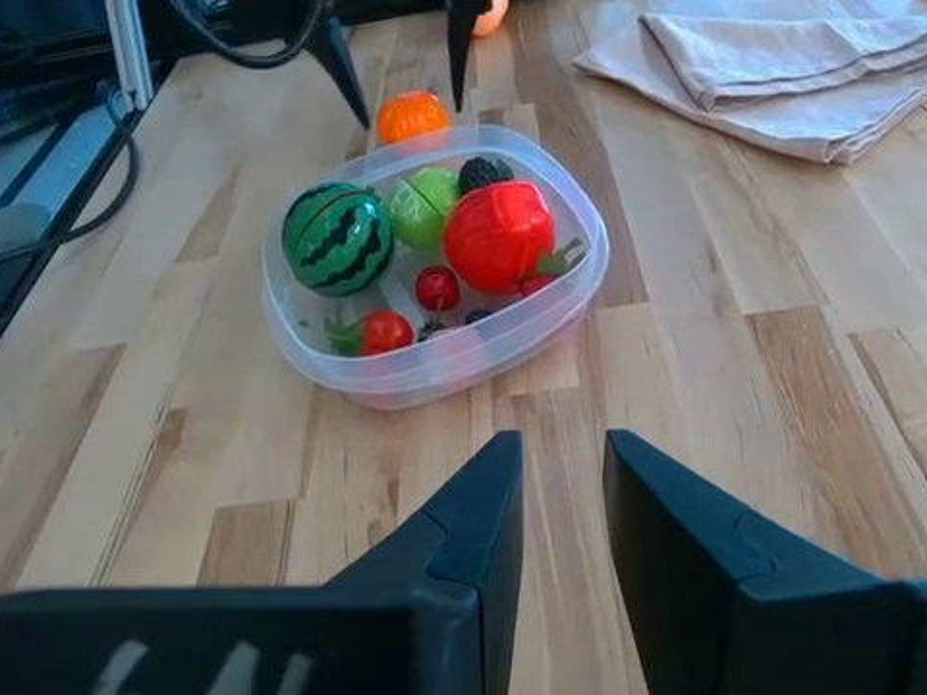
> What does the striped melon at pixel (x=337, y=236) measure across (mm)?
~55 mm.
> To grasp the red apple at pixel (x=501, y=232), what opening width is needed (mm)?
~57 mm.
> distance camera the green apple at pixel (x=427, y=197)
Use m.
~0.331 m.
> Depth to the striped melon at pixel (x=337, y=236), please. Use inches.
~12.0 in.
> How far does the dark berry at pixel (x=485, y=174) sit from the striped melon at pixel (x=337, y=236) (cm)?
~8.4 cm.
